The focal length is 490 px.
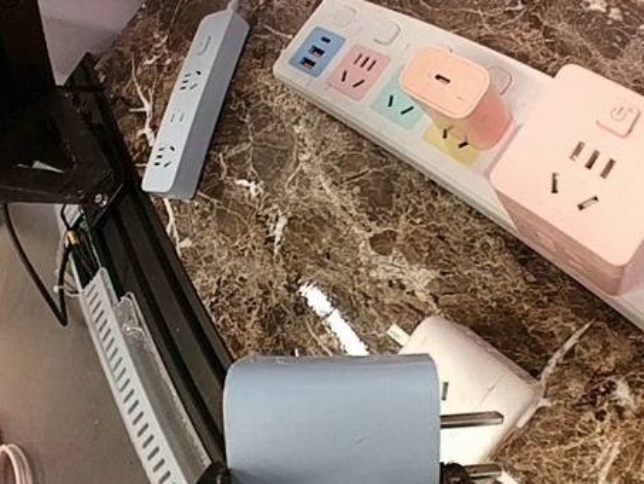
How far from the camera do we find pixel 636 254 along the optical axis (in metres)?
0.14

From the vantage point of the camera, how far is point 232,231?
1.150 feet

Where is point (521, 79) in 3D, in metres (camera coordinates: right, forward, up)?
(0.103, 0.229, 0.085)

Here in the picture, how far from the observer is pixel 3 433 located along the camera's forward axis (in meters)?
0.49

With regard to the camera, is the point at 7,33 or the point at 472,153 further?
the point at 472,153

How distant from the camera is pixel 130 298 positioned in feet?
1.29

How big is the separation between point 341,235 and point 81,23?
0.54 m

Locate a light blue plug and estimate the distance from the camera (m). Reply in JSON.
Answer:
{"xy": [331, 450], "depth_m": 0.087}

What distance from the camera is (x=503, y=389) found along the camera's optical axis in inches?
6.82

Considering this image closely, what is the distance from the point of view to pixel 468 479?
0.271ft

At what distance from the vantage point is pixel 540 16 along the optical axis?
0.26 m

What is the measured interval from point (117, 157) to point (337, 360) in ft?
1.46

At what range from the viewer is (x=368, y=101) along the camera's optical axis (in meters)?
0.28

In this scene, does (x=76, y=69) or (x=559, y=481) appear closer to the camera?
(x=559, y=481)

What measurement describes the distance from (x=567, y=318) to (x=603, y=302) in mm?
20

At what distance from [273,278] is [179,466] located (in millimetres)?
156

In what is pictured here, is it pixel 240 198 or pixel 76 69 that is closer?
pixel 240 198

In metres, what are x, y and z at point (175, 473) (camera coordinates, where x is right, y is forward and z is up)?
(-0.108, 0.320, -0.169)
